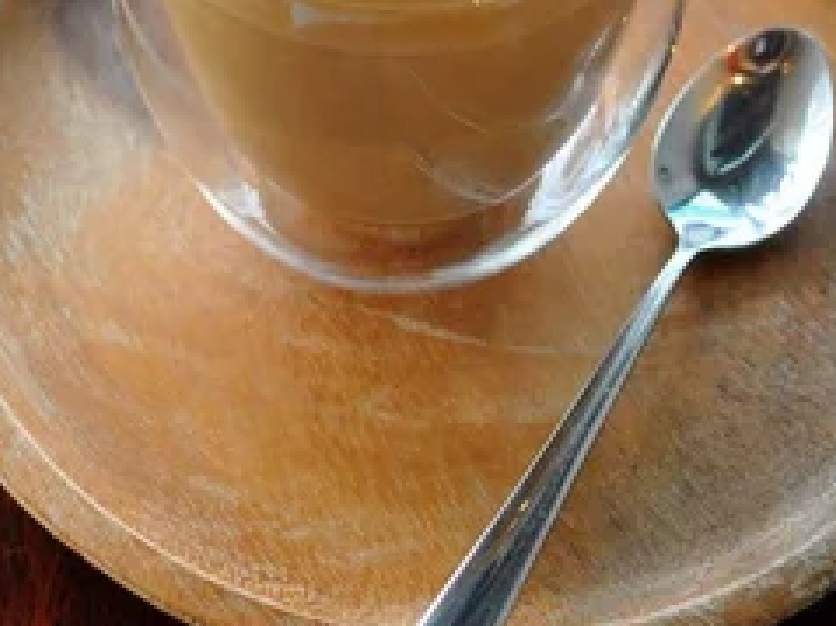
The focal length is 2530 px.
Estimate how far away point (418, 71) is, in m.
0.36
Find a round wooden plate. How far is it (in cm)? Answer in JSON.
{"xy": [452, 389], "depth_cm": 37.2}
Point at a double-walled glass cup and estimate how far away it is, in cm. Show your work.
Location: (393, 82)
Opposite edges: (127, 54), (645, 103)
Apparent size = √((645 - 127)² + (103 - 54)²) = 520 px
True size ≈ 8.0 cm
Distance = focal length · true size / apparent size = 2530 · 8.0 / 520 = 38.9 cm
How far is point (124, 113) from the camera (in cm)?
41.3
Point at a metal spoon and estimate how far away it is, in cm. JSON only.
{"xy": [711, 204], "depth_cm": 39.7}
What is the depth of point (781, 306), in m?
0.38
